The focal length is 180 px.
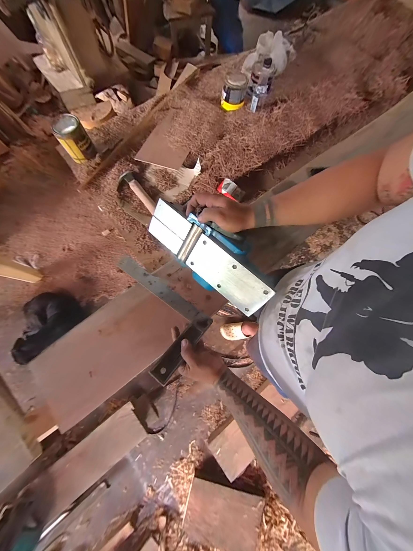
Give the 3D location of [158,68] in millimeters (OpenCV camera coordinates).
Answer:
(-484, -2064, 1762)

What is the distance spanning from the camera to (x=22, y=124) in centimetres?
175.7

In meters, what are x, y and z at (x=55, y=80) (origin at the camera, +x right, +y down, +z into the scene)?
(-1.309, -1.686, 1.525)

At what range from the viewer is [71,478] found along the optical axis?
89.1 centimetres

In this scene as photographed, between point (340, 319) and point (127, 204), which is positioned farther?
point (127, 204)

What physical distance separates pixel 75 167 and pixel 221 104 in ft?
2.342

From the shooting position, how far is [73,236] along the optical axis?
1.505 metres

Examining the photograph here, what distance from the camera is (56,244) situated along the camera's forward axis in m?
1.478

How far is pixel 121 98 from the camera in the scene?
193.6cm

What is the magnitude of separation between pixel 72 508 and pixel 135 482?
31.0 cm

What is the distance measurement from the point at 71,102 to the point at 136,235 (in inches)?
65.69

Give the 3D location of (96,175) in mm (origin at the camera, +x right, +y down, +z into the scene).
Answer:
(-449, -410, 721)

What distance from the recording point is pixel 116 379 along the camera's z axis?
48.2cm

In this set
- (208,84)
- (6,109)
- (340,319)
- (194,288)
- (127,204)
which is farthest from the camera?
(6,109)

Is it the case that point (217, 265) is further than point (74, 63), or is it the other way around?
point (74, 63)

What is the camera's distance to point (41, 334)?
3.520 feet

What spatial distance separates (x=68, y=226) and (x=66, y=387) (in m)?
1.556

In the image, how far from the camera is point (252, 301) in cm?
42.1

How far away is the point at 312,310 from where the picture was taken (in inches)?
11.47

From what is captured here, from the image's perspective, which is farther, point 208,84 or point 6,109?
point 6,109

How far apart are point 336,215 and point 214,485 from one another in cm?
147.0

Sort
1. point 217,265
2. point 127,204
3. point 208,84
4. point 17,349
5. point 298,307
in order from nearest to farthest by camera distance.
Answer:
point 298,307 → point 217,265 → point 127,204 → point 208,84 → point 17,349

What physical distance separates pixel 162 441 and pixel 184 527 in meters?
0.389
